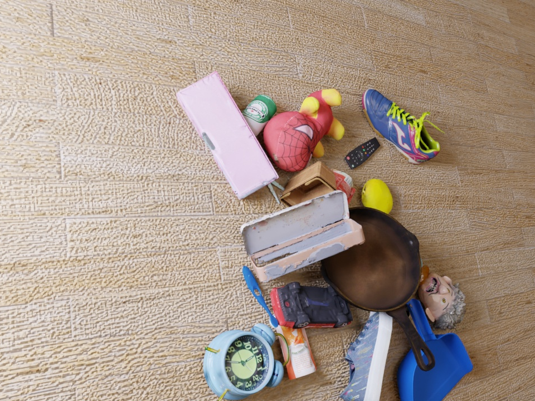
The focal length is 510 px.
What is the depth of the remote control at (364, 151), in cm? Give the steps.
Edge pixels: (347, 163), (378, 142)
Physical size across the line of sight ~ 9.1 cm
Size in the image = sqrt((378 - 347)**2 + (163 - 142)**2) = 37 px
Depth = focal length * physical size / size in the image = 510 * 9.1 / 37 = 125.4 cm
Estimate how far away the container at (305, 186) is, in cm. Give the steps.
Edge pixels: (280, 196), (335, 177)
Physical size across the line of sight ~ 11.7 cm
Size in the image = sqrt((335 - 280)**2 + (196 - 177)**2) = 58 px
Depth = focal length * physical size / size in the image = 510 * 11.7 / 58 = 102.9 cm
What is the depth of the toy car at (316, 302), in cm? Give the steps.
Edge pixels: (271, 306), (347, 304)
Physical size across the line of sight ~ 14.7 cm
Size in the image = sqrt((347 - 271)**2 + (306 - 304)**2) = 76 px
Depth = focal length * physical size / size in the image = 510 * 14.7 / 76 = 98.6 cm
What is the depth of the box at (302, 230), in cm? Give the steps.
Edge pixels: (253, 270), (361, 227)
Physical size across the line of sight ~ 21.8 cm
Size in the image = sqrt((361 - 253)**2 + (270 - 227)**2) = 116 px
Depth = focal length * physical size / size in the image = 510 * 21.8 / 116 = 95.8 cm
